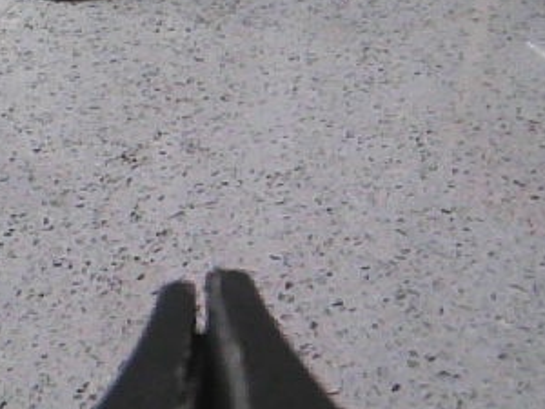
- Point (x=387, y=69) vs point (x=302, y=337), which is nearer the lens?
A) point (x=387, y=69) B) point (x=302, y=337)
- B) point (x=302, y=337)
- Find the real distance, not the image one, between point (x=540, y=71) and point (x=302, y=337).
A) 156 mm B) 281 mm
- A) 156 mm
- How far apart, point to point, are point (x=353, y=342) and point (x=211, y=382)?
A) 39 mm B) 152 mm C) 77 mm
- B) 152 mm
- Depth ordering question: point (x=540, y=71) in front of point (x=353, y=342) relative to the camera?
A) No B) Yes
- A) No
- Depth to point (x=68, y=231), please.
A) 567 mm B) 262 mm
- B) 262 mm
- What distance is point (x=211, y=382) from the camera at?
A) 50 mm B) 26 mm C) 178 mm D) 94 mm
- D) 94 mm
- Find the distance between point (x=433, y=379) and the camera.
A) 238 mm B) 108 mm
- A) 238 mm
